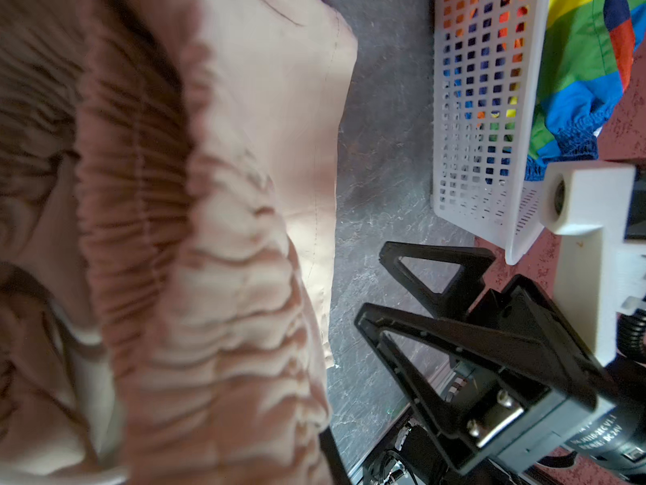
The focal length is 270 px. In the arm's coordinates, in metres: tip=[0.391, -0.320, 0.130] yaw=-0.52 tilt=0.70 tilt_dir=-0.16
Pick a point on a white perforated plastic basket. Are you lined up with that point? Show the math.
White perforated plastic basket: at (490, 34)
Where the gripper would land if lowered straight down: (181, 287)
Offset right in the picture ≈ 0.267 m
Offset up in the picture ≈ 0.184 m
Picture right, in the arm's axes = (cos(yaw), sin(yaw)) = (cos(-0.52), sin(-0.52)) = (0.868, -0.497)
Picture up, in the arm's axes = (-sin(yaw), cos(yaw)) = (0.497, 0.868)
Move = offset right × picture right + offset up × picture up = 0.267 × (0.868, -0.497) + 0.184 × (0.497, 0.868) = (0.323, 0.027) m
Goal = tip + move = (0.391, -0.320) + (0.323, 0.027) = (0.714, -0.293) m
Length of the move = √(0.323² + 0.027²) = 0.324 m
Lined up (within 0.02 m)? 0.324 ≥ 0.02, so no
